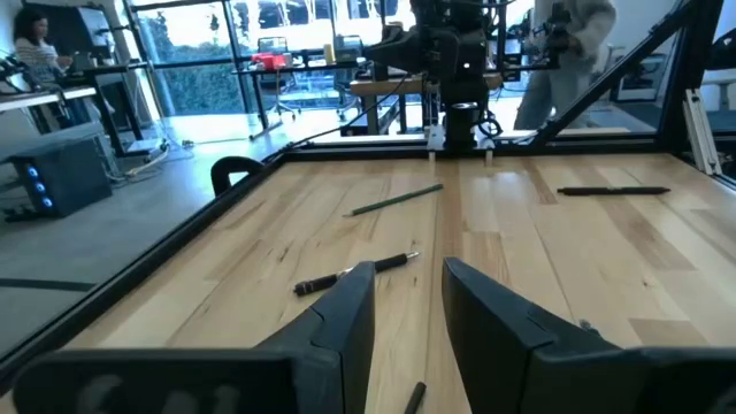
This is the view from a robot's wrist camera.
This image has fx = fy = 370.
1. What is the true 3D distance from the spot at pixel column 13, row 275 to the spot at pixel column 648, row 300?
Approx. 296.5 cm.
2. Would the spot at pixel column 648, row 300 be more than 16 cm from the camera in this shot?
Yep.
3. Looking at this photo, what's the depth of the spot at pixel column 220, row 147?
Approx. 399.8 cm.
4. Say which is more distant from the camera: the spot at pixel column 484, row 220 or the spot at pixel column 13, row 275.
The spot at pixel column 13, row 275.
5. Does the spot at pixel column 129, row 267 or the spot at pixel column 577, row 170 sit farther from the camera?
The spot at pixel column 577, row 170.
6. Estimate depth: the spot at pixel column 254, row 308.
Approx. 36.5 cm.
